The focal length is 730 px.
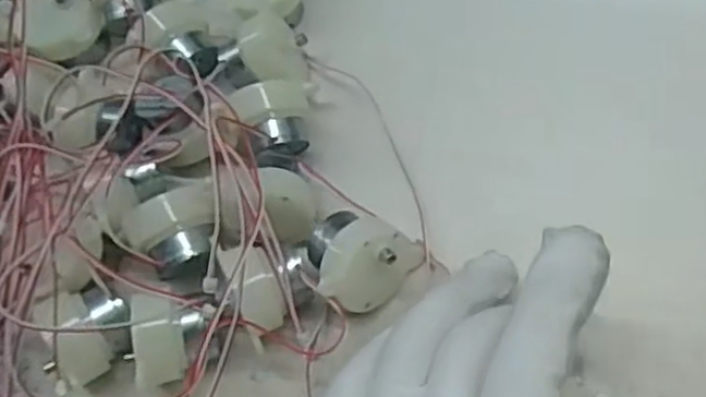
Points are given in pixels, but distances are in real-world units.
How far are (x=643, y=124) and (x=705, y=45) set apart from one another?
4.9cm

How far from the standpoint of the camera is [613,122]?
0.285 m

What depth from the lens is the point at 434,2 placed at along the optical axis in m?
0.328

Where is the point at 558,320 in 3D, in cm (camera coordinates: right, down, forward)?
(5.8, 3.4, 20.0)

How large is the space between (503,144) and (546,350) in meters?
0.115

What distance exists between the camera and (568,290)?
0.664ft

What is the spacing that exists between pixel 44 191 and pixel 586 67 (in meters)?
0.215

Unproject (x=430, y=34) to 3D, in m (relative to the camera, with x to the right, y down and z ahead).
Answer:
(0.036, -0.074, 0.321)

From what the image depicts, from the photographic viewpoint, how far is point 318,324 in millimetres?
277

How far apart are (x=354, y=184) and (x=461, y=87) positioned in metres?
0.063

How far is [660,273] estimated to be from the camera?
25.4 centimetres

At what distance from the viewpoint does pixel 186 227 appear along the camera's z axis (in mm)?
287

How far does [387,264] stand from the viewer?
264mm

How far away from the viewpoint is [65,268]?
0.923 feet

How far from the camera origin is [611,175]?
27.7 cm

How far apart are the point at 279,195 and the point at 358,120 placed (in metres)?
0.057

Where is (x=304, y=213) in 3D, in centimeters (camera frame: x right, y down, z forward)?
(-1.6, 0.5, 28.2)
